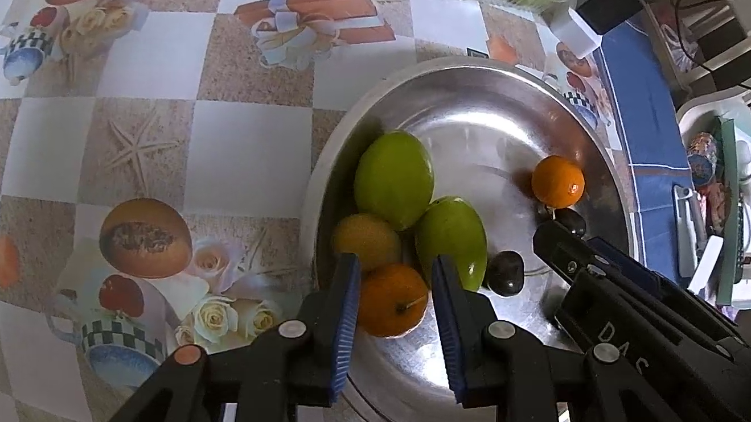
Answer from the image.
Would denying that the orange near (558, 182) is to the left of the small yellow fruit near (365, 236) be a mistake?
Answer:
no
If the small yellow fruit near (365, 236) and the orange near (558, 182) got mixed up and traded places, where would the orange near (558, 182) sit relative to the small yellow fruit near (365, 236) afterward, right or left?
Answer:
left
